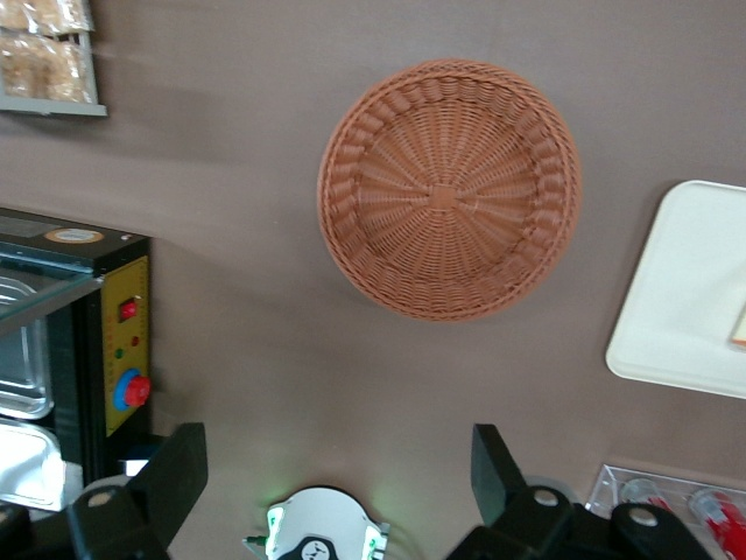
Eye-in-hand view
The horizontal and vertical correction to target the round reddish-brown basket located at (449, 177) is 10 cm right and 12 cm up.
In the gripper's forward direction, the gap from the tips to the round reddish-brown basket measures 40 cm.
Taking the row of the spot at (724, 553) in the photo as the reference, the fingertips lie above it.
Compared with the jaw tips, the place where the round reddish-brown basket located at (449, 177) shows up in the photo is higher.
